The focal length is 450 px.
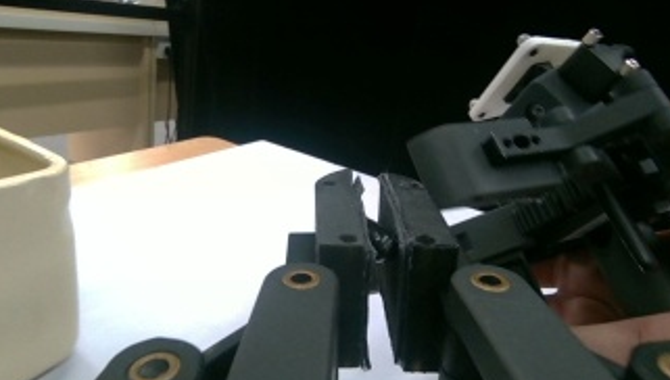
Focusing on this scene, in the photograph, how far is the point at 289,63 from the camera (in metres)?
1.38

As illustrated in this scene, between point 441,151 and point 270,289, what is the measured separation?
0.10m

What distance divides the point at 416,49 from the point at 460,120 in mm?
217

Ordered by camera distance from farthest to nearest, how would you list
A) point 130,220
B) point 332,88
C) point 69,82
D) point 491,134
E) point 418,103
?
point 69,82 → point 332,88 → point 418,103 → point 130,220 → point 491,134

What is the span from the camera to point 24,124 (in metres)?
1.51

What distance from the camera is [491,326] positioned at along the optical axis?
64mm

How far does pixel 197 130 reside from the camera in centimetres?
157.9

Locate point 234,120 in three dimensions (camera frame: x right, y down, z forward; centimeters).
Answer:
(-33.8, -23.5, 152.7)

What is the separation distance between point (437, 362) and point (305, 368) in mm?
41

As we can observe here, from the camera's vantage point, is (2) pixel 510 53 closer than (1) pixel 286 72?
Yes

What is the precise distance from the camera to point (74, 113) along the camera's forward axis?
5.411 ft

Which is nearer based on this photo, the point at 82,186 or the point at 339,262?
the point at 339,262

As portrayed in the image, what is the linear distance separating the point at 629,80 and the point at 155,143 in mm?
1996

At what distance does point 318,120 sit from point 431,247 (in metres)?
1.32

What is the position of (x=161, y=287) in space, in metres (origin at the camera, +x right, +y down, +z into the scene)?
(-0.120, 0.067, 0.307)

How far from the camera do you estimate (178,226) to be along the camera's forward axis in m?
0.39

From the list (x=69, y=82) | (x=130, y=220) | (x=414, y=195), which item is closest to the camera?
(x=414, y=195)

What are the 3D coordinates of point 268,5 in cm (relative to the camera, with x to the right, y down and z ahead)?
(-20.0, -55.1, 136.5)

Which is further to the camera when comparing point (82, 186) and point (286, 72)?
point (286, 72)

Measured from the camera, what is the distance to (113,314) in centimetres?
27.3

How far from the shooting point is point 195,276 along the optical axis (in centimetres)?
32.6

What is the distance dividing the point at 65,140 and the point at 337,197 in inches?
95.63

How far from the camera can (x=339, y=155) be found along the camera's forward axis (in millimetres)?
1366
